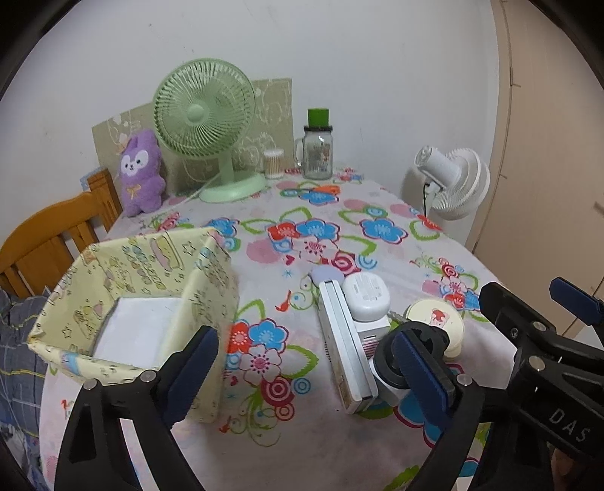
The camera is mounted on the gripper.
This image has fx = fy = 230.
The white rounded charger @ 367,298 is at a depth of 20.3 cm.
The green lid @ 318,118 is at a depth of 47.2 cm.
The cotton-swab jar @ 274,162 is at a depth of 56.5 cm.
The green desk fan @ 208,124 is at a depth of 34.4 cm.
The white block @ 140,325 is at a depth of 22.2 cm.
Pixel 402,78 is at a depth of 54.7 cm.
